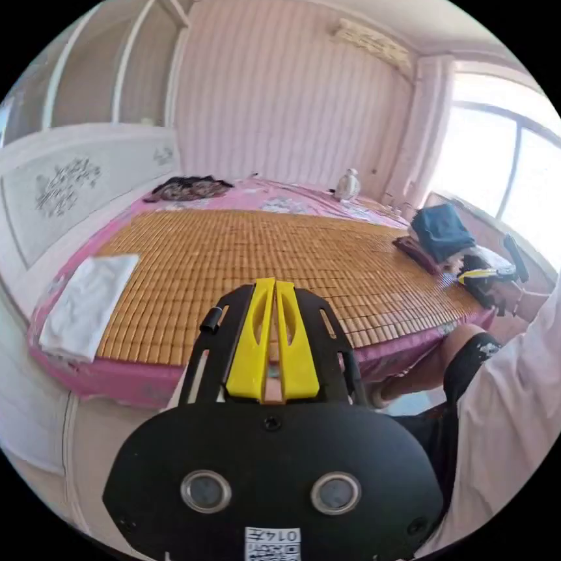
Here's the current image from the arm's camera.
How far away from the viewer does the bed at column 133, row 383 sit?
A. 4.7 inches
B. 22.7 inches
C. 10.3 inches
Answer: C
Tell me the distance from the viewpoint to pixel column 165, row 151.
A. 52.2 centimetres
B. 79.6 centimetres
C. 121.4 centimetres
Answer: C
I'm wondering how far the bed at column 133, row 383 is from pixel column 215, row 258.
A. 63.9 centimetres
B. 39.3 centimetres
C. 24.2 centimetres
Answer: B
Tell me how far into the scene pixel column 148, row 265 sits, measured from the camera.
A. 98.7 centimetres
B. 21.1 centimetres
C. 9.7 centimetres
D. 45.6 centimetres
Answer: D
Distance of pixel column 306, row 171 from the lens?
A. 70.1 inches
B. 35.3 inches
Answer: A
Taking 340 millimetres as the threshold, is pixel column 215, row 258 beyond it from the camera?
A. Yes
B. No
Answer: A
